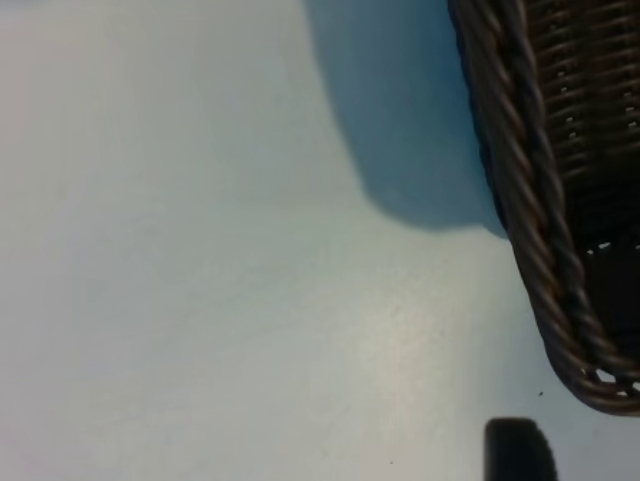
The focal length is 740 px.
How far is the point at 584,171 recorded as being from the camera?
279 millimetres

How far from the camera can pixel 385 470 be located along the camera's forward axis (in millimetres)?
320

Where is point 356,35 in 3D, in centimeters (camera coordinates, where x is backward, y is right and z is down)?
(-26.8, 1.3, -7.5)

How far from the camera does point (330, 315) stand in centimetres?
29.6

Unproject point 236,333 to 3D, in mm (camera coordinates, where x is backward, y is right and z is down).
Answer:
(-290, -32, 36)

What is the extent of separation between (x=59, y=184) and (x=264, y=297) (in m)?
0.08

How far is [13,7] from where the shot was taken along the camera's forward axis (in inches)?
9.64

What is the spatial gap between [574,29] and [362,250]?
114 millimetres

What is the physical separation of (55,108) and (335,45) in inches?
3.87

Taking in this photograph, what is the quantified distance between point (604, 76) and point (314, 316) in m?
0.14

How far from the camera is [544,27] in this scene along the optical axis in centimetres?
26.2

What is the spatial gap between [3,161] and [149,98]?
0.05 m

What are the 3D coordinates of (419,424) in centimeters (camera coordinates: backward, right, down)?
(-31.7, 4.3, 7.8)

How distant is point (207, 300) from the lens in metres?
0.28

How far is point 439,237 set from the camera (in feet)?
0.97

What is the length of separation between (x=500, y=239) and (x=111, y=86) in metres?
0.16

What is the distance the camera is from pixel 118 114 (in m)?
0.26

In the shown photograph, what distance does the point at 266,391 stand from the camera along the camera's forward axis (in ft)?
0.98
